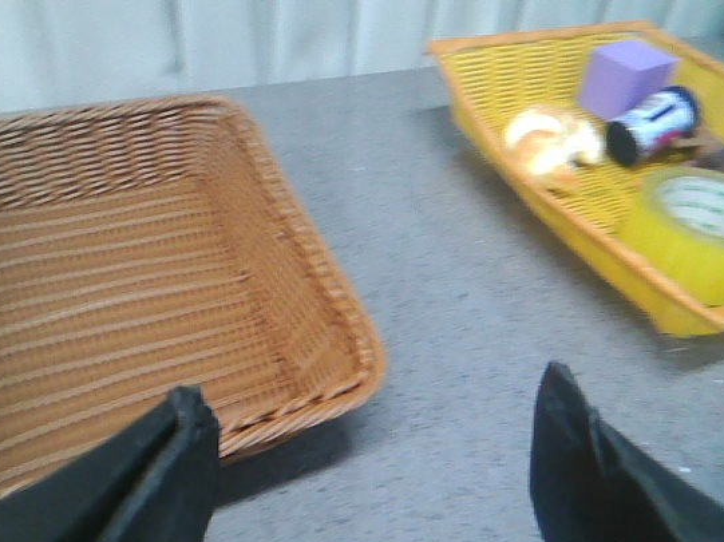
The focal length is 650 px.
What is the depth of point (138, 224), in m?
0.492
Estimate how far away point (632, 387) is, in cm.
41.9
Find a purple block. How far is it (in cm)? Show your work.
Location: (628, 70)
Edge pixels: (605, 119), (642, 42)
Apparent size = sqrt((642 - 605)^2 + (119 - 42)^2) = 85 px
Actual size: about 8.4 cm
Distance from the camera = focal length * actual size / apparent size = 650 * 8.4 / 85 = 64.2 cm
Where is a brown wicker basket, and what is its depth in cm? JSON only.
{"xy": [143, 257], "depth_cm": 46.3}
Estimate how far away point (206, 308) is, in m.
0.426
